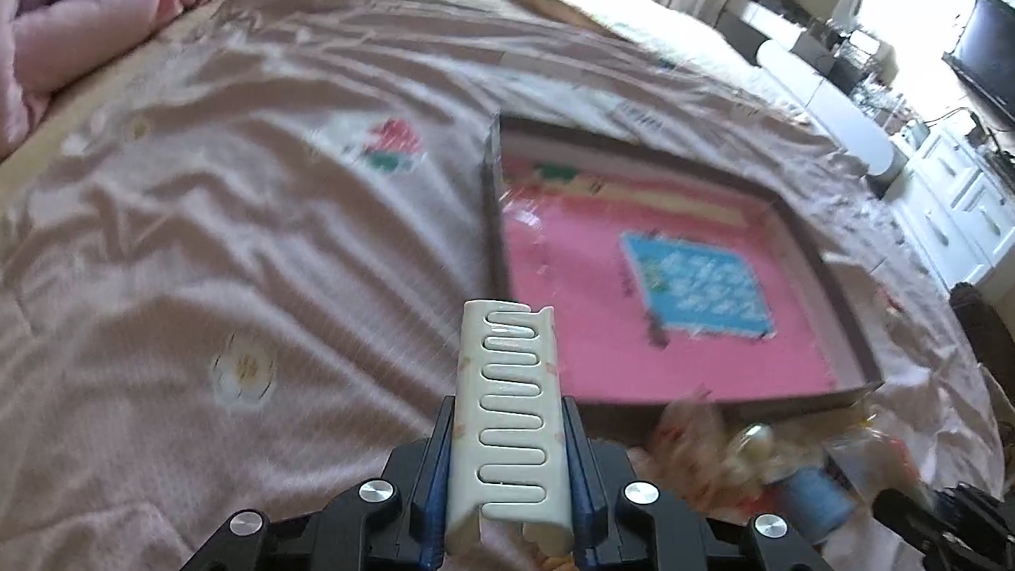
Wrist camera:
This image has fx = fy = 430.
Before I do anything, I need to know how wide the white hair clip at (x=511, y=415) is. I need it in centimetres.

Looks like 2.6 centimetres.

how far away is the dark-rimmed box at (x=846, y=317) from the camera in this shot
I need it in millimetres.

That's 285 millimetres.

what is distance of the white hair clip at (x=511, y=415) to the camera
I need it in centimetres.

About 9.9 centimetres.

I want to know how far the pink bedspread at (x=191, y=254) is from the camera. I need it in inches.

That's 7.6 inches.

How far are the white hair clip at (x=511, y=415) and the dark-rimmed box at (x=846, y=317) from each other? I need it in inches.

Best guess: 13.5 inches.

